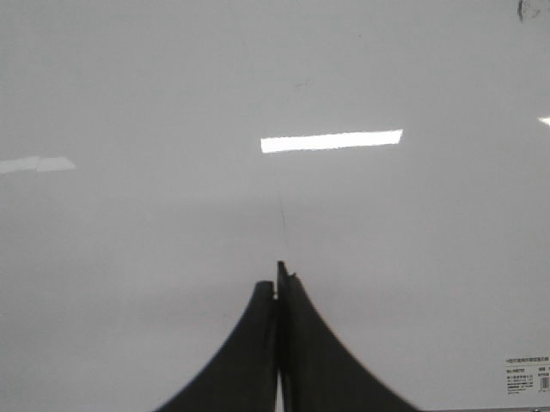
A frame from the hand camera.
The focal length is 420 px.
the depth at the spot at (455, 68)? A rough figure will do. 30 centimetres, roughly.
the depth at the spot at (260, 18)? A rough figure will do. 31 centimetres, roughly.
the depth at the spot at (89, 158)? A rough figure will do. 32 centimetres, roughly.
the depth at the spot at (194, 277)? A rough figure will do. 31 centimetres, roughly.
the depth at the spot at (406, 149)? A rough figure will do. 30 centimetres, roughly.
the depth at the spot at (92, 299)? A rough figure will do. 32 centimetres, roughly.
